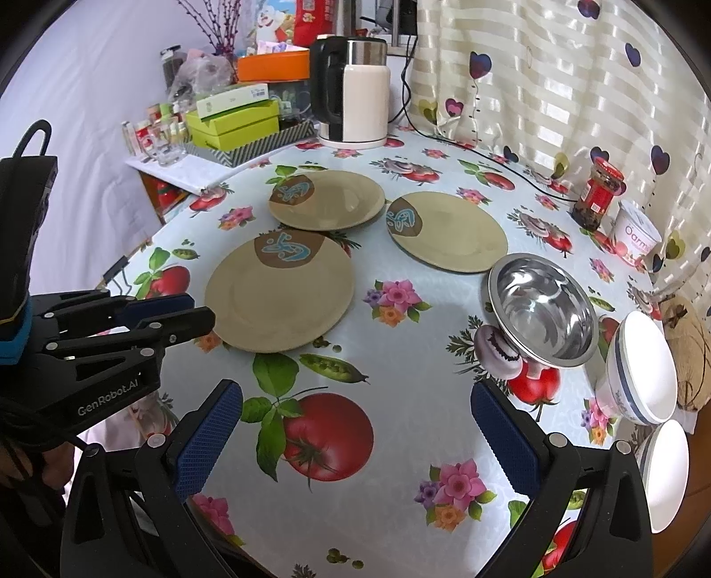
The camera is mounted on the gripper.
(1) depth from camera for the point at (181, 112)
[centimeters] Digits only.
Solution: 53.9
(2) Identify whichever of the point at (370, 138) and the point at (378, 415) lies farther from the camera.
Solution: point at (370, 138)
(3) Which is the closer of the two, the point at (256, 132) or the point at (339, 200)?
Solution: point at (339, 200)
(4) Which is the more distant of the point at (193, 373) and the point at (290, 493)?
Solution: point at (193, 373)
(5) Work out how far the point at (378, 415) is from the point at (339, 200). [centimeters] Digits only.
Solution: 26.8
